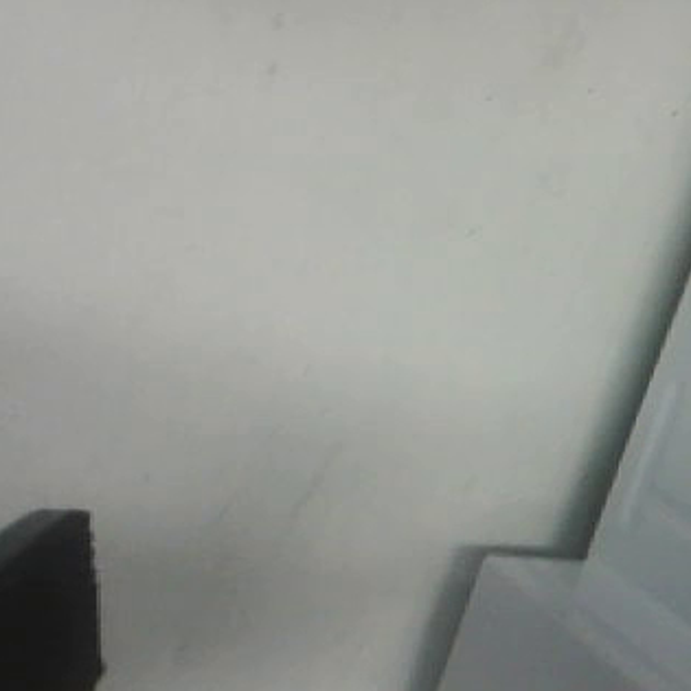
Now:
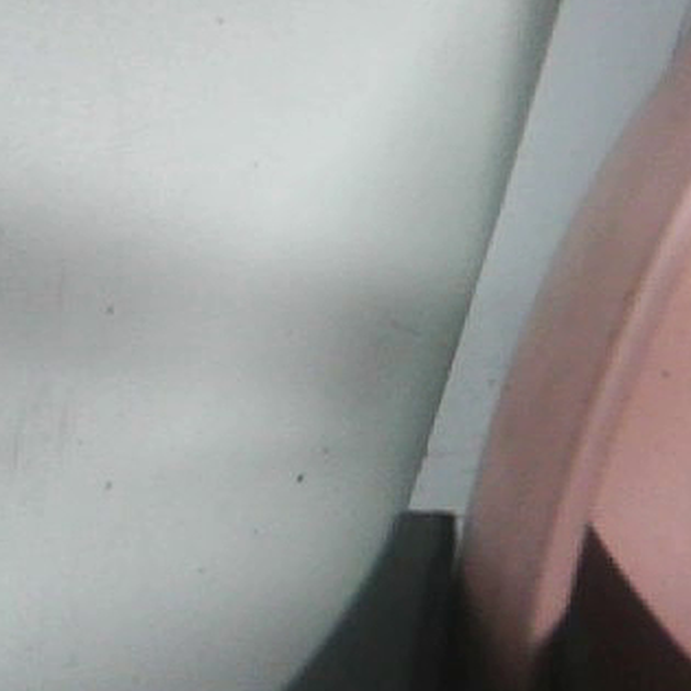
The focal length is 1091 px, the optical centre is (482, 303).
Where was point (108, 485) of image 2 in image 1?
[595, 85]
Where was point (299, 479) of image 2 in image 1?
[679, 109]
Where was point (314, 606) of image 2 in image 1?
[677, 192]
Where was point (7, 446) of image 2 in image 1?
[558, 49]
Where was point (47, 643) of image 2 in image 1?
[557, 172]
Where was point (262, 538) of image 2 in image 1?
[657, 140]
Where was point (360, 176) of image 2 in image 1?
out of view
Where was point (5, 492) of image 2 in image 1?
[553, 75]
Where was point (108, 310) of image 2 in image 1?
out of view
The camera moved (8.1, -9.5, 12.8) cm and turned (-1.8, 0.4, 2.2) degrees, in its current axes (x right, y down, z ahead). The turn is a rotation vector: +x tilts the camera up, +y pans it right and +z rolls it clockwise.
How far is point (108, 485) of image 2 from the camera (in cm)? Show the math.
Same point in image 1: (595, 85)
Lens distortion: small
With the camera's turn undone = (595, 85) rotated by (1.8, -0.4, -2.2) degrees = (579, 45)
Parallax in x = 579 - 108 = 471 px
Pixels from centre = 579 - 482 = 97 px
Depth = (focal length * move right - pixels from centre * move ahead) / parallax = (1091 * 8.1 - 97 * 12.8) / 471 = (8837.1 - 1241.6) / 471 = 7595.5 / 471 = 16.1 cm
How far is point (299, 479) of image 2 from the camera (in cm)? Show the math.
Same point in image 1: (679, 109)
Lens distortion: small
With the camera's turn undone = (679, 109) rotated by (1.8, -0.4, -2.2) degrees = (664, 66)
Parallax in y = 66 - 479 = -413 px
Pixels from centre = 66 - 303 = -237 px
Depth = (focal length * move down - pixels from centre * move ahead) / parallax = (1091 * (-9.5) - (-237) * 12.8) / (-413) = (-10364.5 - (-3033.6)) / (-413) = -7330.9 / (-413) = 17.8 cm
